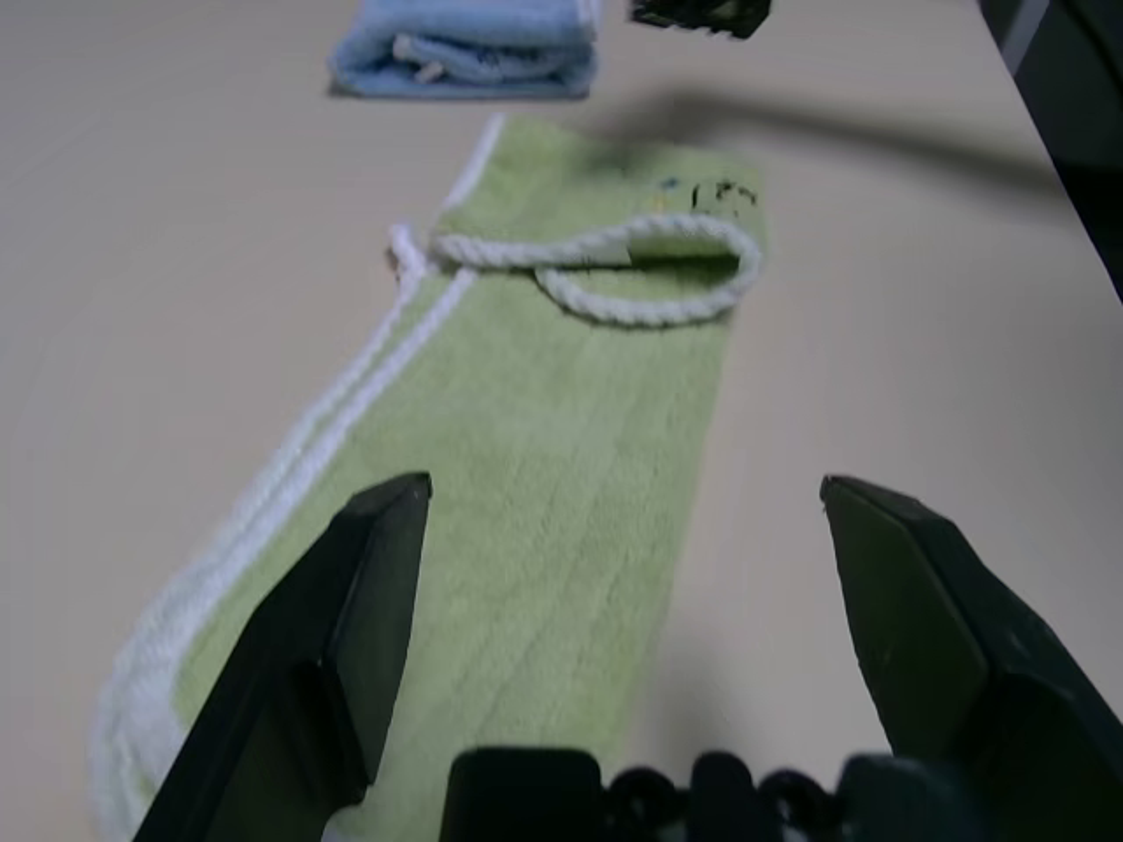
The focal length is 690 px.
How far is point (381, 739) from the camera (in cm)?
8.7
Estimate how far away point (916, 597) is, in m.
0.087
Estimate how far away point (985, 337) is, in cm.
26.1
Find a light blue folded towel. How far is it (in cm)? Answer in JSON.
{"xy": [465, 46], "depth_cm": 36.2}
